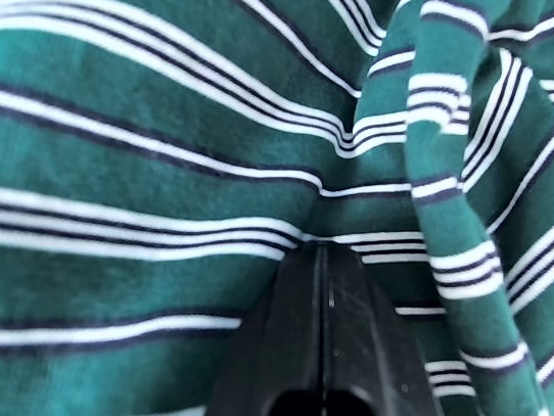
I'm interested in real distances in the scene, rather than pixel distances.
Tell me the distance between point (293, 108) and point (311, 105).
0.6 centimeters.
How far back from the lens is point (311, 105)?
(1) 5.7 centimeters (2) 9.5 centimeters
(2)
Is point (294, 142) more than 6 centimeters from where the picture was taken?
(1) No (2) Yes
(2)
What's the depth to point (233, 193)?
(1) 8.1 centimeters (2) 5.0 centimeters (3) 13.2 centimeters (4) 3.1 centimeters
(1)
